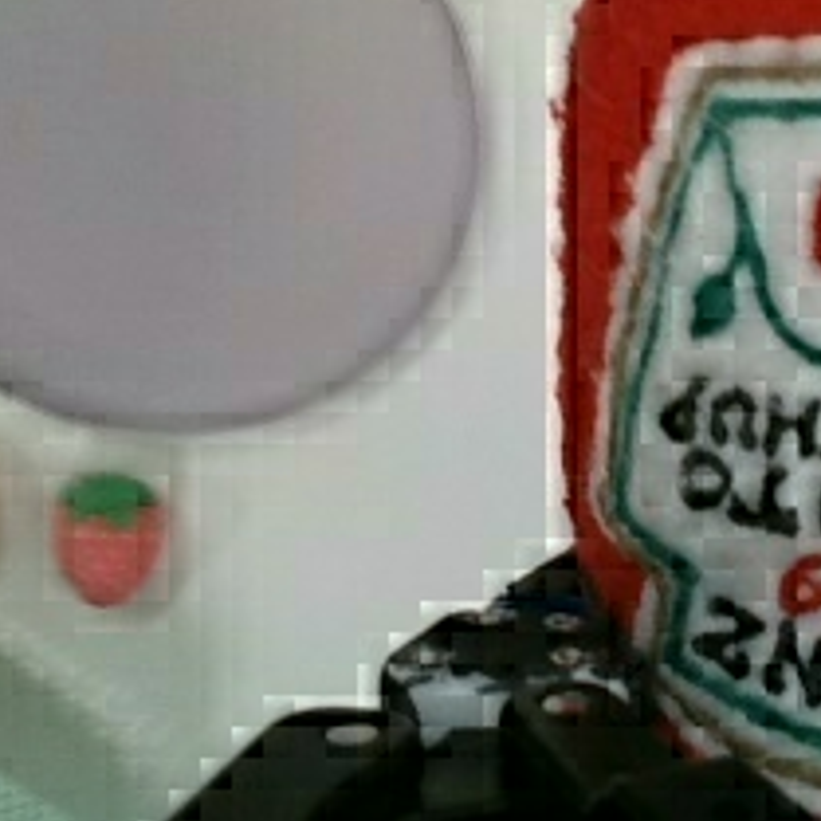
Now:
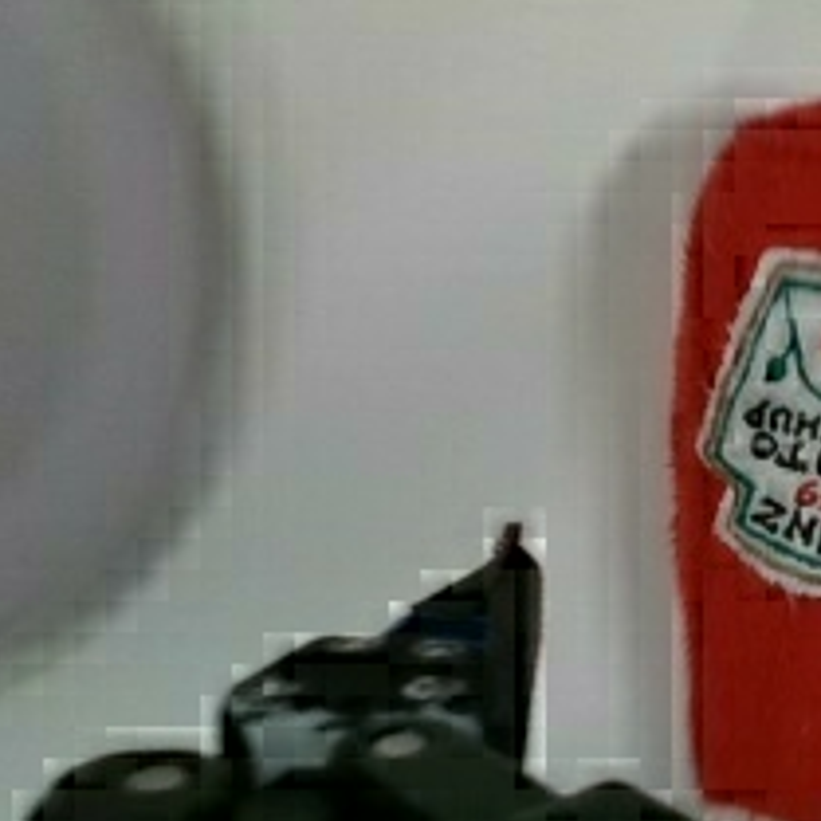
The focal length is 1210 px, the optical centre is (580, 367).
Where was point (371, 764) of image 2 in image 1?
on the gripper
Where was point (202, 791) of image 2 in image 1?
on the gripper
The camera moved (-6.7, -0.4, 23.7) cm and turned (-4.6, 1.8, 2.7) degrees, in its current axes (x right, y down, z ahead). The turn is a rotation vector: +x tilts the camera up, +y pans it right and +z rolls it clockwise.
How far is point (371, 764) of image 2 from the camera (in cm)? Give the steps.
Same point in image 1: it moves with the camera, so can't triangulate
Depth ≈ 9.9 cm
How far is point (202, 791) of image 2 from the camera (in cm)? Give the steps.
Same point in image 1: it moves with the camera, so can't triangulate
Depth ≈ 9.4 cm
